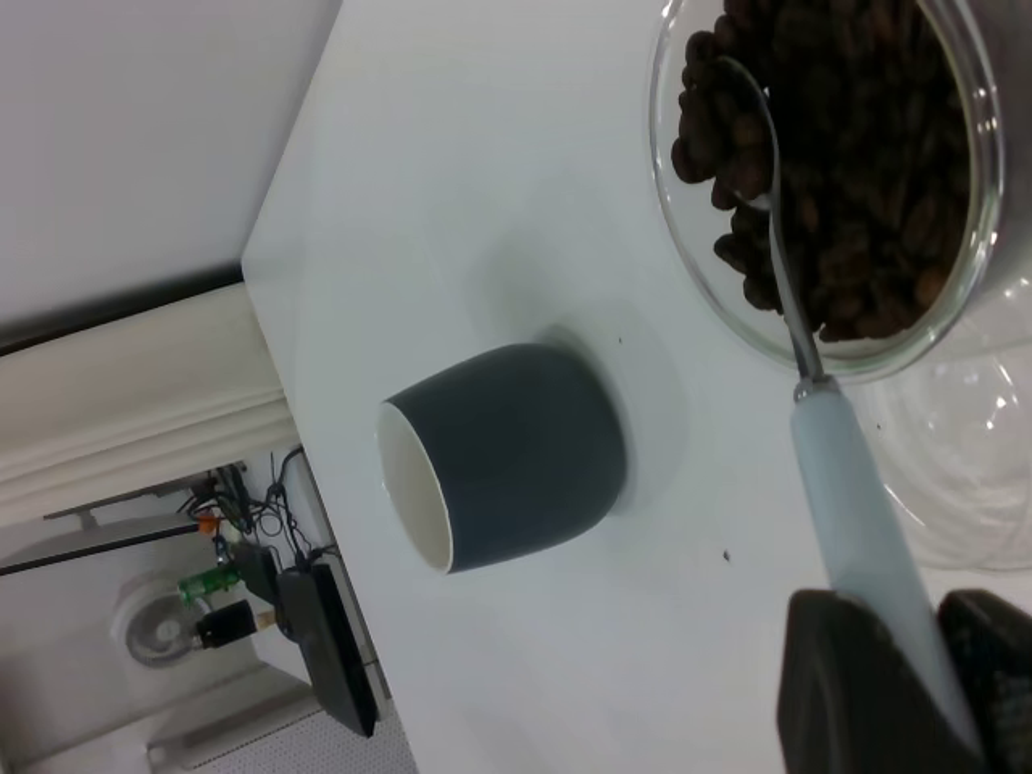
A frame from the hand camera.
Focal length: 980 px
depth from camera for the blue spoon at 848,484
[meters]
0.14

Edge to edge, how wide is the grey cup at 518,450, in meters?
0.11

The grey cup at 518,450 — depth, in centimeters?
41

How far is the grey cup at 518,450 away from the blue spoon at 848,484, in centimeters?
27

